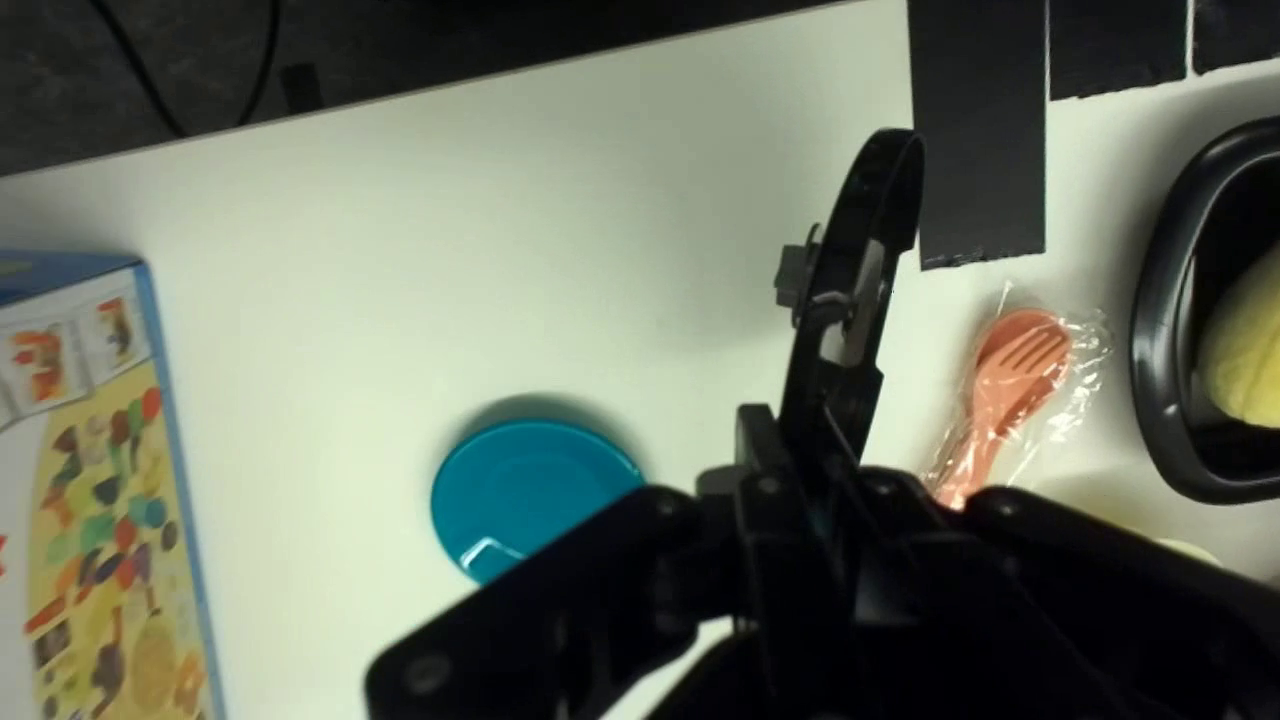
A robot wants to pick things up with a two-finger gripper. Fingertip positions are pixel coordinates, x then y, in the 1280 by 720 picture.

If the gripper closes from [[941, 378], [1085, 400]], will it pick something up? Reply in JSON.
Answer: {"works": true}

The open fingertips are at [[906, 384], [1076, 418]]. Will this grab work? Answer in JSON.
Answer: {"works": true}

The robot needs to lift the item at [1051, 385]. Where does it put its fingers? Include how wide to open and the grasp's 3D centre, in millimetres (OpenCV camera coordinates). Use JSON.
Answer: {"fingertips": [[934, 386], [1054, 413]], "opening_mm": 53, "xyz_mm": [148, 16, 310]}

